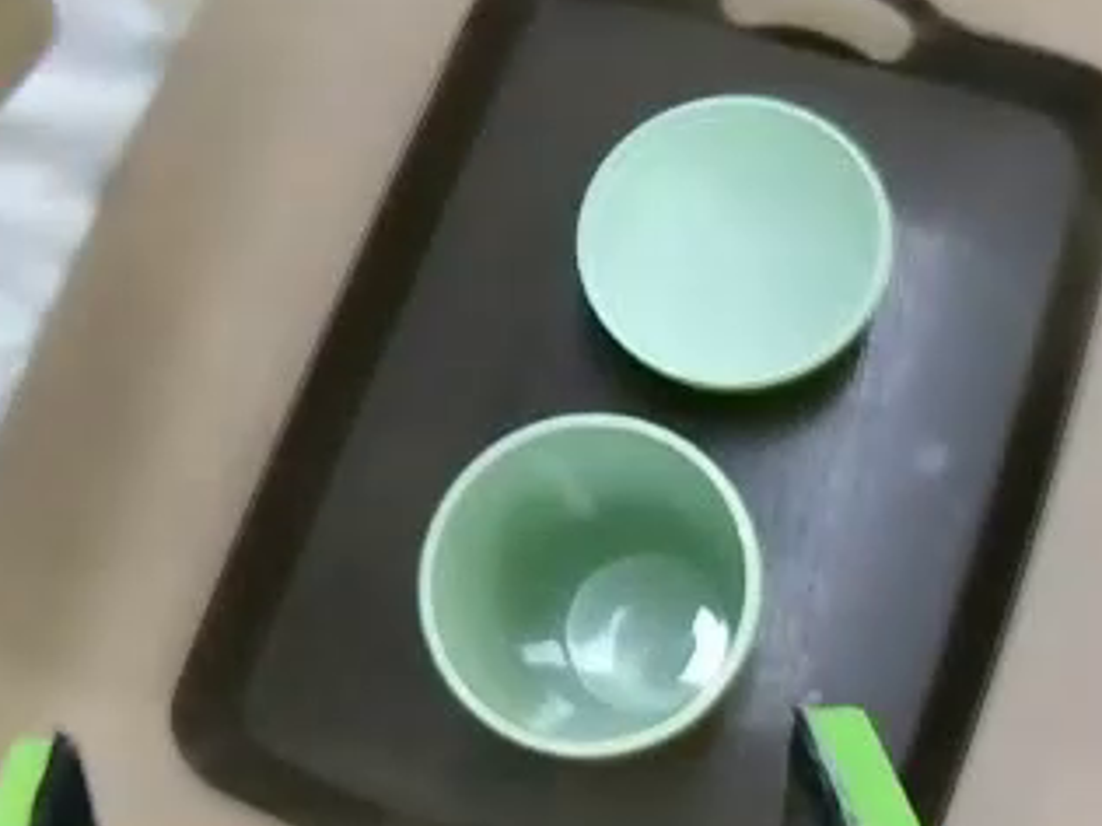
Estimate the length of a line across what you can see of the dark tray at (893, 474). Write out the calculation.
Real size ≈ 28.8 cm
Edges: (336, 308), (1010, 599)
Size in the image = √((1010 − 336)² + (599 − 308)²) = 734 px
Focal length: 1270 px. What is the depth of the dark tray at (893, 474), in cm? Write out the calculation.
Depth = focal length × real size / size in the image = 1270 × 28.8 / 734 = 49.8 cm
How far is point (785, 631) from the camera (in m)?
0.464
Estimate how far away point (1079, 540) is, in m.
0.456
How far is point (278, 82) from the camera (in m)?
0.580
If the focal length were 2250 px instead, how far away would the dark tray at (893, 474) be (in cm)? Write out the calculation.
Depth = focal length × real size / size in the image = 2250 × 28.8 / 734 = 88.3 cm
